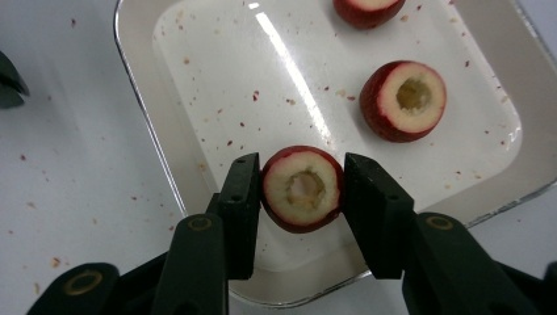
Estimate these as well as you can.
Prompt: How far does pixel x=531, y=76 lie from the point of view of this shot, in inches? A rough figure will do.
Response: 4 in

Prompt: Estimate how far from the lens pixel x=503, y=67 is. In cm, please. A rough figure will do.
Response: 12 cm

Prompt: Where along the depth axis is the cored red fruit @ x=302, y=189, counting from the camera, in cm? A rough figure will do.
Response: 8 cm

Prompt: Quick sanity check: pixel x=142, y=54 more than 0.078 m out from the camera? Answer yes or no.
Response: yes

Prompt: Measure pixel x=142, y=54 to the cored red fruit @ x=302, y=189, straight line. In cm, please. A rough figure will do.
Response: 10 cm

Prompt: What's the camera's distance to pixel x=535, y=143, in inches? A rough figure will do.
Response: 4 in

